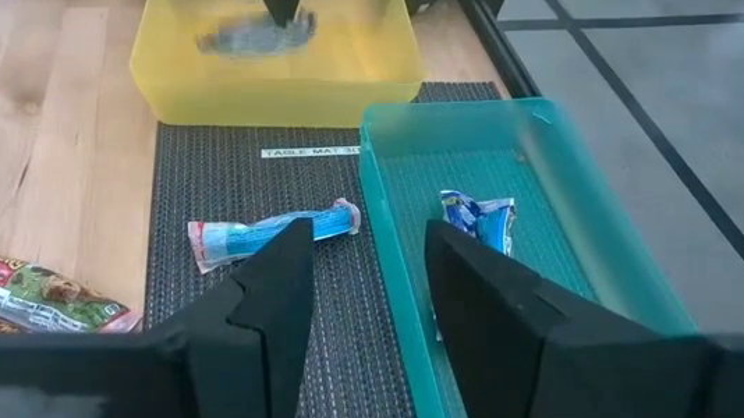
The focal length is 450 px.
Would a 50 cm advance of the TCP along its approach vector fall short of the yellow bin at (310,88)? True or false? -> False.
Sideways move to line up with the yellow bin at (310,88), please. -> 1.1 in left.
